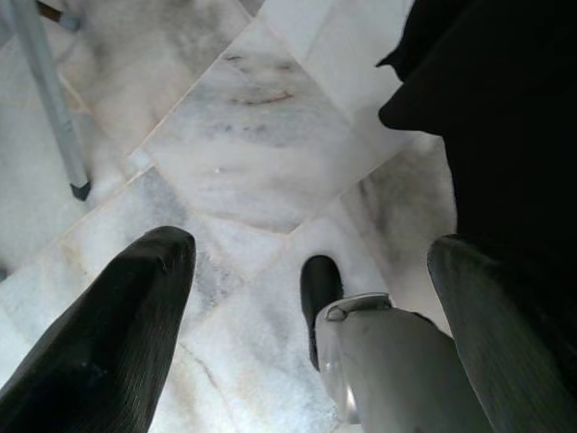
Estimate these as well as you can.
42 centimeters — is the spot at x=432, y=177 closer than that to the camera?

No

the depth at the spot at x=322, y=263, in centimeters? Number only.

63.1

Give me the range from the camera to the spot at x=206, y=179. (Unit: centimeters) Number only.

65.7

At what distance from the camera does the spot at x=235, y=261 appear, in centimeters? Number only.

64.5

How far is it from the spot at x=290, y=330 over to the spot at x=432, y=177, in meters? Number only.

0.363

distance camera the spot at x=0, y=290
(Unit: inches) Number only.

25.4

